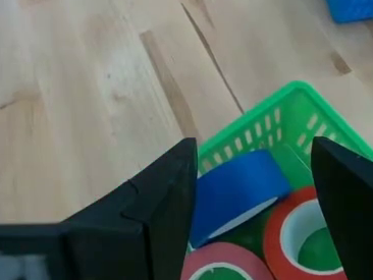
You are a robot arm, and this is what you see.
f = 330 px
Distance, please: fingertips to the green tray near <288, 111>. -> 85 millimeters
Robot, how far forward along the gripper's pointing direction is the blue roll near <237, 184> from your fingertips? -> 38 millimeters
Tell me the sideways distance I'd have to cover to line up with the blue roll near <237, 184>. -> 7 millimeters to the left
